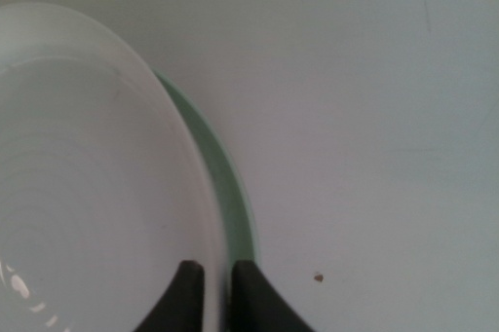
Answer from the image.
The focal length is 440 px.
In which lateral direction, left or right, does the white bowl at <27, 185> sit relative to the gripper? left
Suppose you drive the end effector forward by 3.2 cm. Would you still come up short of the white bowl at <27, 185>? yep
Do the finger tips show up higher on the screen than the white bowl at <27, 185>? nope
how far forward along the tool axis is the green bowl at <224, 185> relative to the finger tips 66 mm
